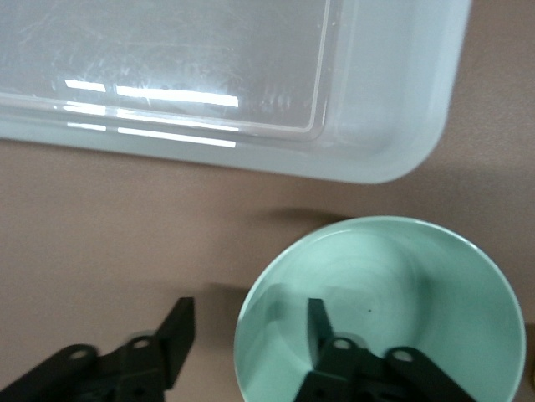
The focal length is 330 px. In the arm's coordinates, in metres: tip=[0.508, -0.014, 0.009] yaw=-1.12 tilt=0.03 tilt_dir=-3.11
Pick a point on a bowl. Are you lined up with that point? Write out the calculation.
Bowl: pixel (394, 285)
Going straight down, the gripper lands at: (249, 327)
Gap right in the image: about 0.078 m
Gap up in the image: about 0.016 m
Image right, in the arm's axes = (cos(yaw), sin(yaw)) = (cos(-1.12), sin(-1.12)) = (0.436, -0.900)
Image up, in the arm's axes = (-sin(yaw), cos(yaw)) = (0.900, 0.436)
Move = gap right * image right + gap up * image up = 0.078 * (0.436, -0.900) + 0.016 * (0.900, 0.436) = (0.048, -0.063) m
Goal = tip + move = (0.508, -0.014) + (0.048, -0.063) = (0.556, -0.077) m
Distance to move = sqrt(0.048^2 + (-0.063)^2) = 0.079 m
Lined up (within 0.02 m)? 0.079 >= 0.02, so no
